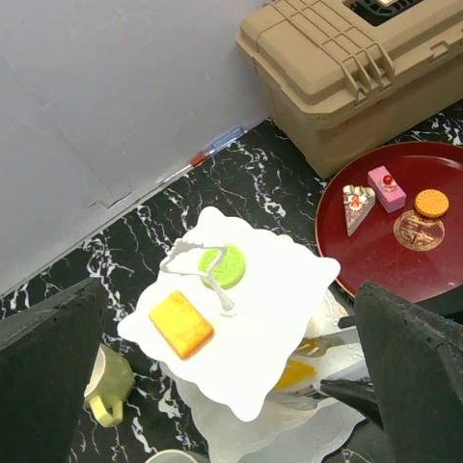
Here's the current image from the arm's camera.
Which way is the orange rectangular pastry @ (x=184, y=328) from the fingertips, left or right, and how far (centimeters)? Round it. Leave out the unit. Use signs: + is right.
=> -4
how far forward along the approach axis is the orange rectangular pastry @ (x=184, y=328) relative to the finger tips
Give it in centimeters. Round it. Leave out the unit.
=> 8
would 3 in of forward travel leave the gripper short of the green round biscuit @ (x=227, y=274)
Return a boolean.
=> True
